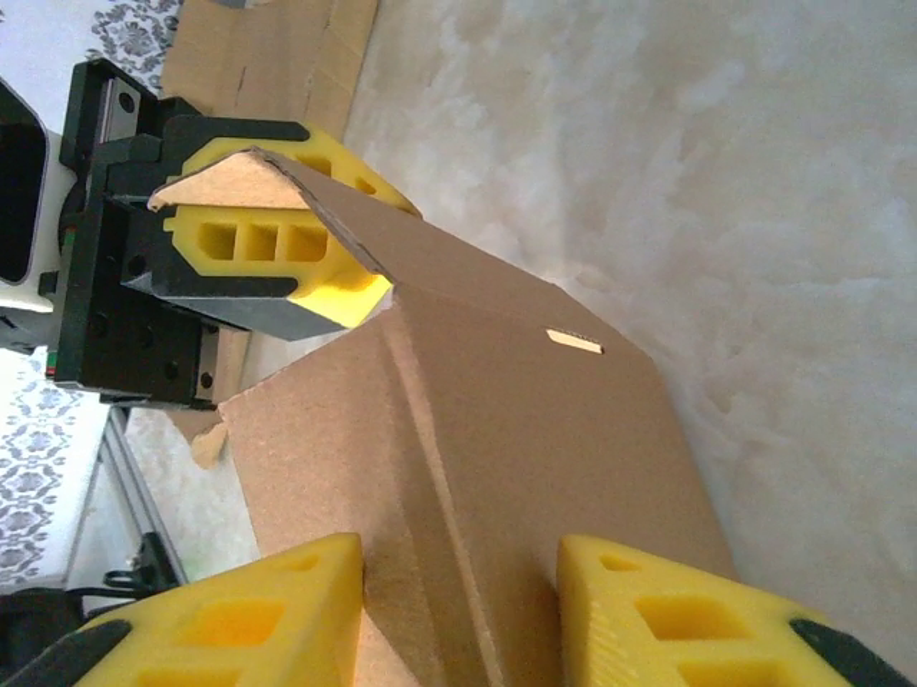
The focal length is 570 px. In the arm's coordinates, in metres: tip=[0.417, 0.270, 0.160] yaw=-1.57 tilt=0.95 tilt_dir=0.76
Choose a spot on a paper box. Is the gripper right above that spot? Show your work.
Paper box: pixel (482, 422)
Going straight down, the gripper lands at: (462, 562)
Error right in the image ~ 0.002 m
Error up in the image ~ 0.023 m
Image right, in the arm's axes = (cos(yaw), sin(yaw)) = (cos(-1.57), sin(-1.57)) = (0.001, -1.000)
Image up, in the arm's axes = (-sin(yaw), cos(yaw)) = (1.000, 0.001)
Move = error right * image right + error up * image up = 0.002 * (0.001, -1.000) + 0.023 * (1.000, 0.001) = (0.023, -0.002) m
Goal = tip + move = (0.417, 0.270) + (0.023, -0.002) = (0.440, 0.268) m
Length of the move = sqrt(0.023**2 + (-0.002)**2) = 0.023 m
Lined up (within 0.02 m)? 0.023 >= 0.02, so no
